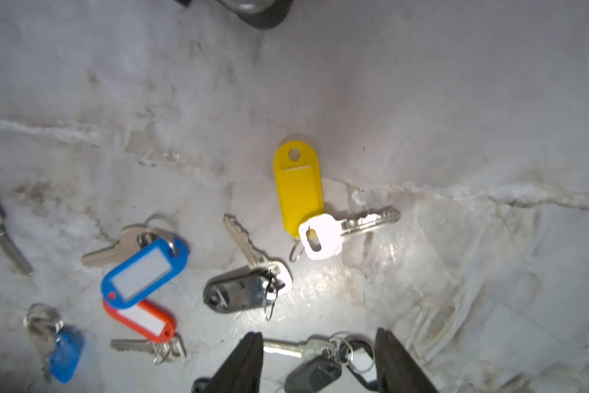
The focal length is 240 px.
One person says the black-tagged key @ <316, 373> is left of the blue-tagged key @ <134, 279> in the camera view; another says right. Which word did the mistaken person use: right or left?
Left.
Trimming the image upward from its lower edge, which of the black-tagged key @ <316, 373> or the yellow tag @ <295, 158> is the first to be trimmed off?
The black-tagged key.
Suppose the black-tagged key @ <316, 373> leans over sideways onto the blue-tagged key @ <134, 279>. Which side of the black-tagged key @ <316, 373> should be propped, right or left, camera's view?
Left.
